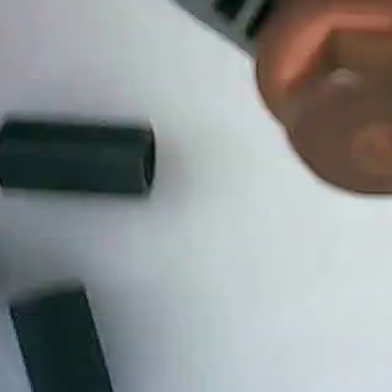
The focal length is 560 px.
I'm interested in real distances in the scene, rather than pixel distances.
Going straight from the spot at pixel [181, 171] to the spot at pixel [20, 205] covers 9.6 cm.
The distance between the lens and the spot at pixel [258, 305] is 31.4 cm.
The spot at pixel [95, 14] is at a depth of 34.6 cm.
